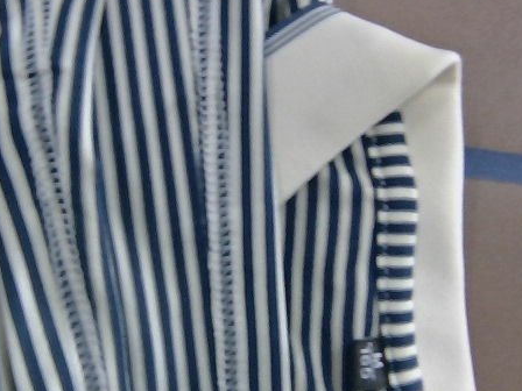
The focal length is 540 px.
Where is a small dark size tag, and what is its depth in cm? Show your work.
Pixel: (369, 377)
Edges: (369, 339), (369, 390)
Apparent span = 390 - 339 = 51 px
True span ≈ 1.5 cm
Depth = focal length · true span / apparent span = 540 · 1.5 / 51 = 15.9 cm
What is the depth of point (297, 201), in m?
0.160
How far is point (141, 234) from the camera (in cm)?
14.9
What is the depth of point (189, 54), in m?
0.152
